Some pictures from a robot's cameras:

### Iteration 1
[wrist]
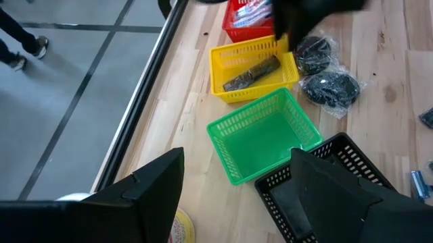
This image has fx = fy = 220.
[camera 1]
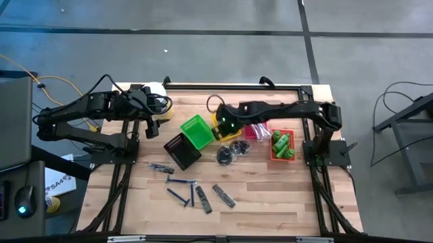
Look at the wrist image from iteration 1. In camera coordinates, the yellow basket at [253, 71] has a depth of 0.446 m.

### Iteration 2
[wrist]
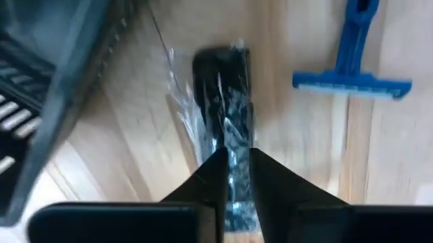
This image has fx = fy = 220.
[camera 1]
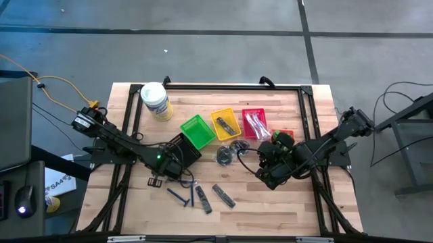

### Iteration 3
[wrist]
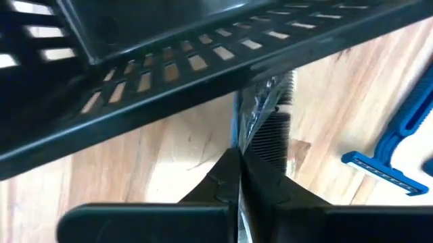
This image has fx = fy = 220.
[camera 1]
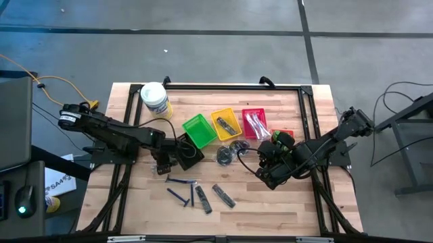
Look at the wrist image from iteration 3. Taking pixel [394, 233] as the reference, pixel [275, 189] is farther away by 0.030 m.
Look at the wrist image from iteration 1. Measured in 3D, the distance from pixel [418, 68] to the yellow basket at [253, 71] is 0.289 m.
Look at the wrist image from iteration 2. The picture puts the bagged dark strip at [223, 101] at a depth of 0.104 m.
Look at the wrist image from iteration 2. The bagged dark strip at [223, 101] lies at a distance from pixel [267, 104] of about 0.021 m.
